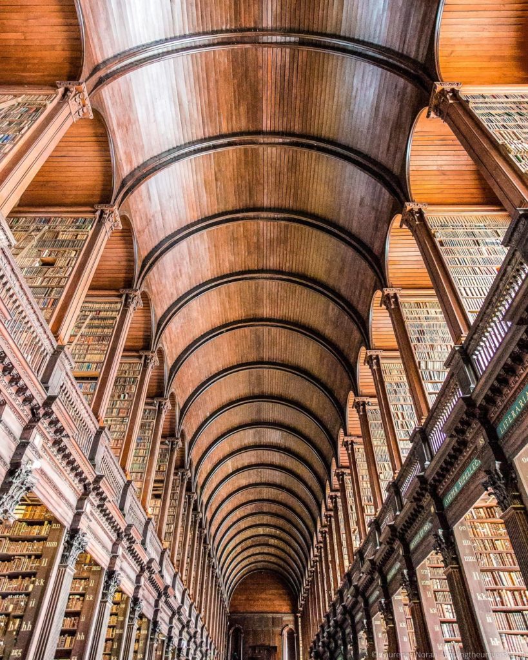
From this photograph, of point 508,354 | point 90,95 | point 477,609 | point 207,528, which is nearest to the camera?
point 508,354

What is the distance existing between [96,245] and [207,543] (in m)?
20.5

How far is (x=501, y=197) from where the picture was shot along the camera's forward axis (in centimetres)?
623

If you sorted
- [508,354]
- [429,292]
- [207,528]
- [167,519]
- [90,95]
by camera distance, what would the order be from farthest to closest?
[207,528], [167,519], [429,292], [90,95], [508,354]

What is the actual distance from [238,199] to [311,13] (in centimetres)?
520

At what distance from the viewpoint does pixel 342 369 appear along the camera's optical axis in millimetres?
17312

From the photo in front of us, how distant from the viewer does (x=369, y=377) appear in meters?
15.6

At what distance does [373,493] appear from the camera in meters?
12.4

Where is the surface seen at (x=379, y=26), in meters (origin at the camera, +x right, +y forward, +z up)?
(2.28, 9.26, 5.99)

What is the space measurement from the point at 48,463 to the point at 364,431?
9.41m

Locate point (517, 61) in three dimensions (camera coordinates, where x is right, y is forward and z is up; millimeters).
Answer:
(4571, 8453, 4844)

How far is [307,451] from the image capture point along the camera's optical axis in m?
24.2

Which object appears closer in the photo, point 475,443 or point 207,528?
point 475,443

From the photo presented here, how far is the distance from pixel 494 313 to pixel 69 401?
6281mm

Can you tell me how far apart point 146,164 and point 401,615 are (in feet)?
38.8

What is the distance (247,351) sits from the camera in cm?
1977

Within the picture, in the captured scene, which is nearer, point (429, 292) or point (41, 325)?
point (41, 325)

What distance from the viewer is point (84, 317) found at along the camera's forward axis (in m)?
11.3

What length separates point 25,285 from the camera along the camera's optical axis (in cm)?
602

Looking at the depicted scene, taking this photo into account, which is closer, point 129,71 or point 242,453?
point 129,71

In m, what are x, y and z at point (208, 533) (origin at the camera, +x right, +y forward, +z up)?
(-3.03, 25.58, -11.14)

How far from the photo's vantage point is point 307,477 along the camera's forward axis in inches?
1017

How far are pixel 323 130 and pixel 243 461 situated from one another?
19580 mm
